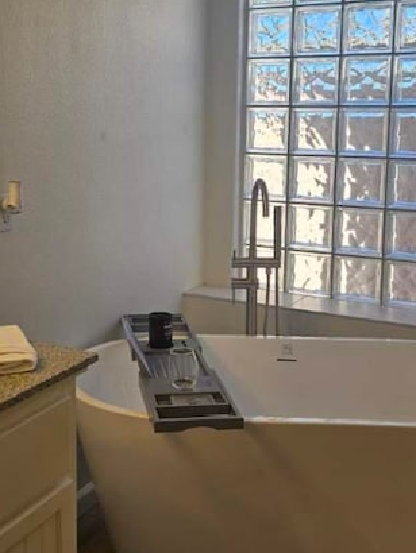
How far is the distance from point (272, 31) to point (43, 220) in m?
1.49

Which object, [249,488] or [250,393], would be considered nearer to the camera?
[249,488]

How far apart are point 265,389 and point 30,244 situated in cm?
115

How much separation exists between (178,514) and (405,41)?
2.00 meters

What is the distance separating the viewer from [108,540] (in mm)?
2543

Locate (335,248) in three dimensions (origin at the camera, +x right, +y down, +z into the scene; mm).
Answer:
(544, -127, 3166)

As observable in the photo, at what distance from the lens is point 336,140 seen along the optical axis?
10.1 feet

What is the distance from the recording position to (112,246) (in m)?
2.66

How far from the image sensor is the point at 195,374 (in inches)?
93.0

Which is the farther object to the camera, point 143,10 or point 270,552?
point 143,10

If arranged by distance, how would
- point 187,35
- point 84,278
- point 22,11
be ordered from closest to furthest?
point 22,11 → point 84,278 → point 187,35

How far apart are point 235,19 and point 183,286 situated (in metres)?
1.22

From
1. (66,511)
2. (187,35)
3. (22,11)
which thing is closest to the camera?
(66,511)

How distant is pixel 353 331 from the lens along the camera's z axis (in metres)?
3.01

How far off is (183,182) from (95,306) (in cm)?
80

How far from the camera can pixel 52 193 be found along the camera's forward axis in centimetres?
229

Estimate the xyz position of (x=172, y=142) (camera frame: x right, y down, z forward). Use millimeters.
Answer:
(-152, -571, 2994)

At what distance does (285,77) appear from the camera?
314 centimetres

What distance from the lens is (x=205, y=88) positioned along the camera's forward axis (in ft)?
10.6

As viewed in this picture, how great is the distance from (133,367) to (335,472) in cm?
85

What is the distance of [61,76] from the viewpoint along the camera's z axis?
2258mm

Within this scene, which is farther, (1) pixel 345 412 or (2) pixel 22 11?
(1) pixel 345 412

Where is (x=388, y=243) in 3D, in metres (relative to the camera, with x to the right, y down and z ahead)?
(0.74, -0.15, 3.08)
